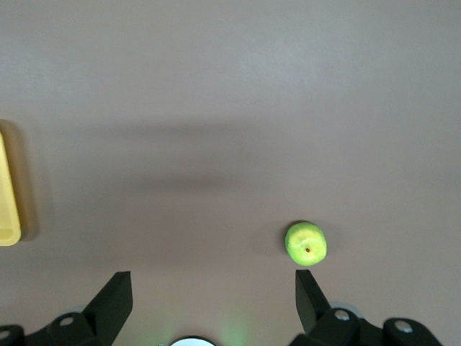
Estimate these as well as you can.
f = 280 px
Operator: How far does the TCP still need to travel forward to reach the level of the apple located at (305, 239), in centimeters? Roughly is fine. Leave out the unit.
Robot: 35
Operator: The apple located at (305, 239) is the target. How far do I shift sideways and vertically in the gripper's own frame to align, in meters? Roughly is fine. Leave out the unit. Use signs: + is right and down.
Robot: +0.15, +0.11
